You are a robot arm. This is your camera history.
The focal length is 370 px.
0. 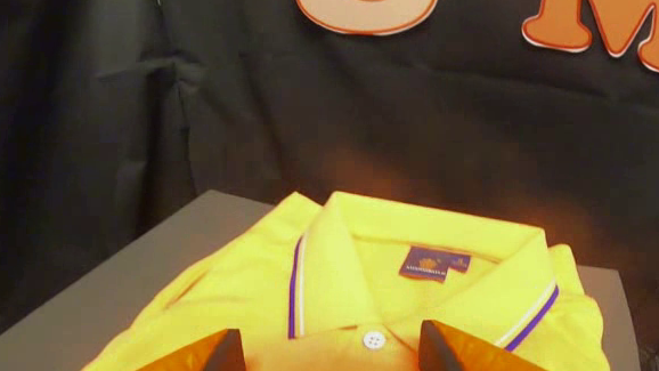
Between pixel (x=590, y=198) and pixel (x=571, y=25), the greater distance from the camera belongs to pixel (x=590, y=198).
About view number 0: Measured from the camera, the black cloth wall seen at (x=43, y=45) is 44.1 cm away.
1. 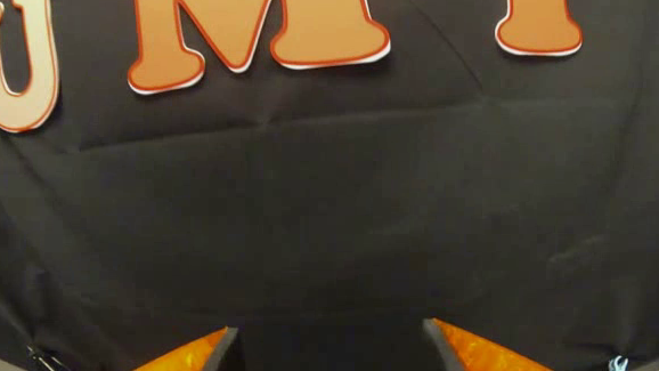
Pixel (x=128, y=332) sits 70.8 cm from the camera.
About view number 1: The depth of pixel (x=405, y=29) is 43.3 cm.
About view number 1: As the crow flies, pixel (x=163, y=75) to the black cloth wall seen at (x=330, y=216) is 34.3 cm.
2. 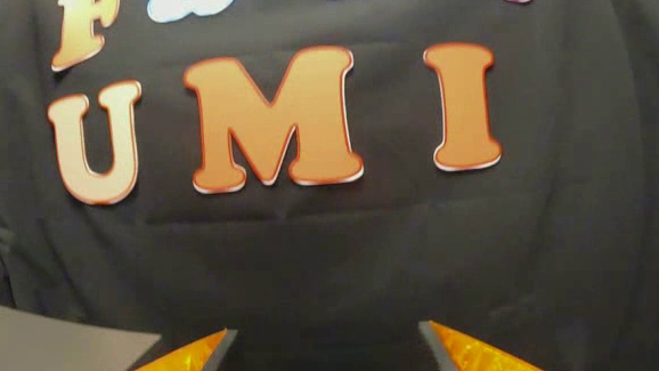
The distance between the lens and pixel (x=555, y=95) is 73.4 cm.
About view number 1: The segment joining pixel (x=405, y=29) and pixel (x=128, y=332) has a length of 90.2 cm.
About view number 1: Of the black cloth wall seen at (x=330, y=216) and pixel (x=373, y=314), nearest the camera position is the black cloth wall seen at (x=330, y=216).
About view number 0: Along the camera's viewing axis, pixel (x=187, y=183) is 82.9 cm out.
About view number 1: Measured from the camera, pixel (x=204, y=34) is 43.7 cm away.
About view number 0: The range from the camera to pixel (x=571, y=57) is 48.2 cm.
